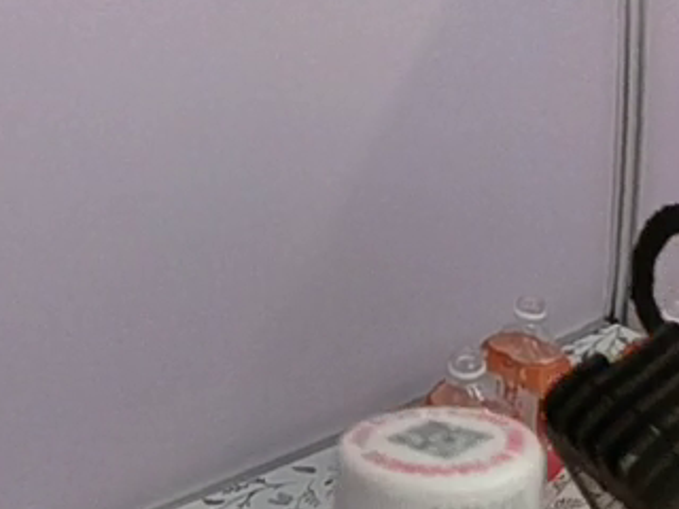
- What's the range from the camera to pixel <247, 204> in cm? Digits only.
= 70.9
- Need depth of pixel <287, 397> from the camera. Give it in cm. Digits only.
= 79.4
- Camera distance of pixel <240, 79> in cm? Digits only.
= 67.3
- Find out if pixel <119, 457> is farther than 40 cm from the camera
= yes
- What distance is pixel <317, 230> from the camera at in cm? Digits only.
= 76.2
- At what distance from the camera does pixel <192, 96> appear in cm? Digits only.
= 65.2
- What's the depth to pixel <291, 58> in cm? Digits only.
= 69.5
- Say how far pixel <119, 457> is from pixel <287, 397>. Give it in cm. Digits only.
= 19.9
